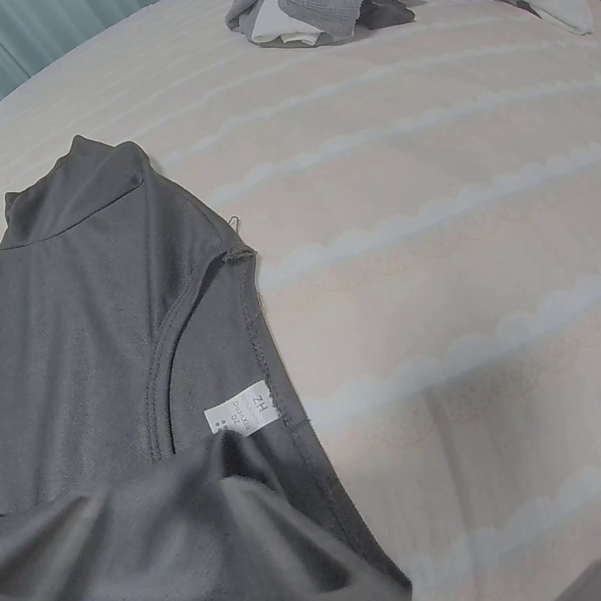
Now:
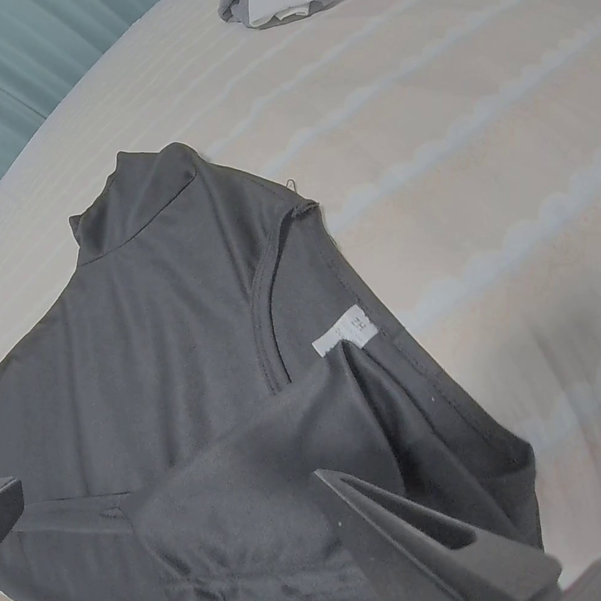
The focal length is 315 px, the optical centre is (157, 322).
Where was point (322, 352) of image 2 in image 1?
[213, 425]
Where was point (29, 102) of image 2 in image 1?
[19, 58]
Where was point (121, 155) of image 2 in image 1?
[77, 139]
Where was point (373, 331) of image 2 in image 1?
[274, 415]
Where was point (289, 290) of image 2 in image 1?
[197, 343]
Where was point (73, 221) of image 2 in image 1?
[9, 197]
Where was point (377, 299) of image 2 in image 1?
[289, 381]
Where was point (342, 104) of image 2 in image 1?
[317, 147]
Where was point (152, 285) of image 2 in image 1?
[62, 294]
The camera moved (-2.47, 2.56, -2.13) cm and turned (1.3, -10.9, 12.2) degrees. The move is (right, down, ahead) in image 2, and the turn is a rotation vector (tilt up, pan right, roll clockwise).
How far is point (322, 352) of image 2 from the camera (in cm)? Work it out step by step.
In image 1: (213, 425)
Lens distortion: too large to triangulate
Depth ≈ 15.5 cm
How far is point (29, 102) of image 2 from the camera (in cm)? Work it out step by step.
In image 1: (19, 58)
Lens distortion: too large to triangulate
Depth ≈ 126.5 cm
